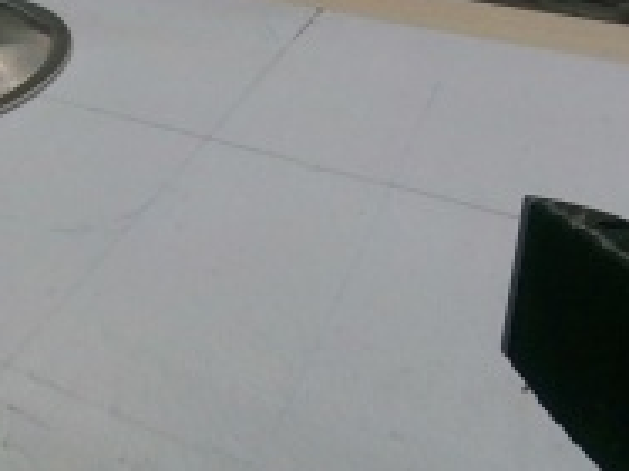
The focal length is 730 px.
[INFO] depth reading for point (381, 200): 10.4 inches
[INFO] less depth (point (132, 220) vs point (338, 48)): Point (132, 220)
[INFO] point (25, 439) observed depth: 7.0 inches
[INFO] front-most of point (445, 422), point (307, 149): Point (445, 422)
[INFO] point (159, 348) distance from lens: 8.0 inches
